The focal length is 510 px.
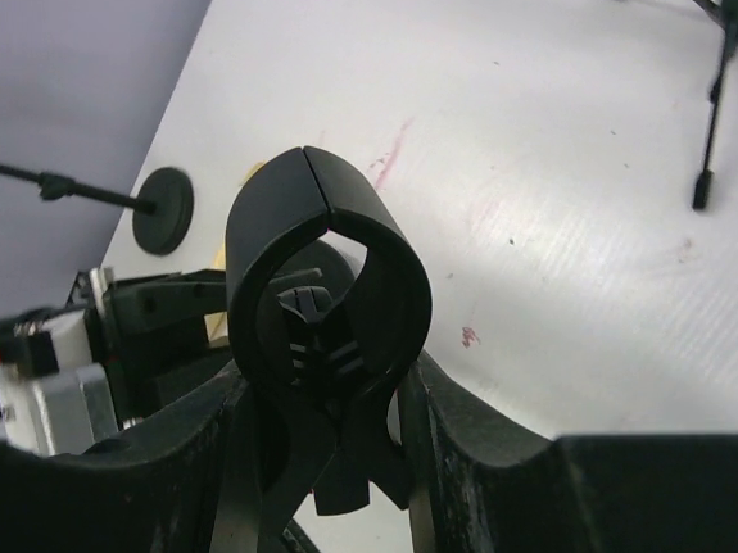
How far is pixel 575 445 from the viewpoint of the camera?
0.114 feet

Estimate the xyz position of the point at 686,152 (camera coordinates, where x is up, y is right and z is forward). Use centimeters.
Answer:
(7.8, 19.9, 31.8)

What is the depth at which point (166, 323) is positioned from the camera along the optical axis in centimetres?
23.4

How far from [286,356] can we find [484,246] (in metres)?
0.293

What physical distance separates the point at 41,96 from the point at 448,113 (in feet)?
1.719

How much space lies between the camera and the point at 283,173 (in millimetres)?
113

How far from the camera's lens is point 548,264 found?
1.174 ft

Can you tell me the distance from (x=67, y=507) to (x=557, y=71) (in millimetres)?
408

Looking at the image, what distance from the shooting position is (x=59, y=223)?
2.332 feet

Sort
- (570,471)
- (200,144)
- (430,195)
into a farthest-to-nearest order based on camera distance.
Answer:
(200,144)
(430,195)
(570,471)

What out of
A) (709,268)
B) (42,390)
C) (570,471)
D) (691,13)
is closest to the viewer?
(570,471)

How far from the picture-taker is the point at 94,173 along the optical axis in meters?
0.706

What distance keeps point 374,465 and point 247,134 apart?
0.516 meters

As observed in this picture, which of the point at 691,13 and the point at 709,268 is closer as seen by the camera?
the point at 709,268

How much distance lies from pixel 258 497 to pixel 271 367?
29mm

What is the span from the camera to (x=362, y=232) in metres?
0.096

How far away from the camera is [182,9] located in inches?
26.95

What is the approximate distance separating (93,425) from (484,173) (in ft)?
1.041

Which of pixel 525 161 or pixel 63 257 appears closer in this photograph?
pixel 525 161

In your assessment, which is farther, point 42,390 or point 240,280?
point 42,390

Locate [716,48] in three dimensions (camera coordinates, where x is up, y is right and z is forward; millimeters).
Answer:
(143, 217, 317)

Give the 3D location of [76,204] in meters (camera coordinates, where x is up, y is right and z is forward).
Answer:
(0.104, -0.422, 0.713)

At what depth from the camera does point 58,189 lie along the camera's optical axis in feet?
1.709
